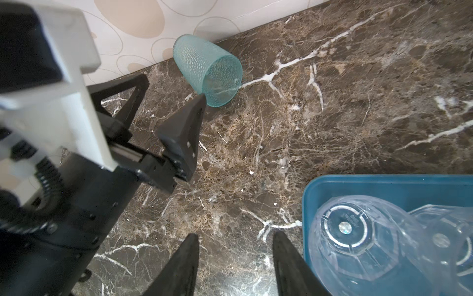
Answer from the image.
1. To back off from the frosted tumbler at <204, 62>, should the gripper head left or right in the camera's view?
right
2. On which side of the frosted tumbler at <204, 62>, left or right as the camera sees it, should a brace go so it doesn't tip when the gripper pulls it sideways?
right
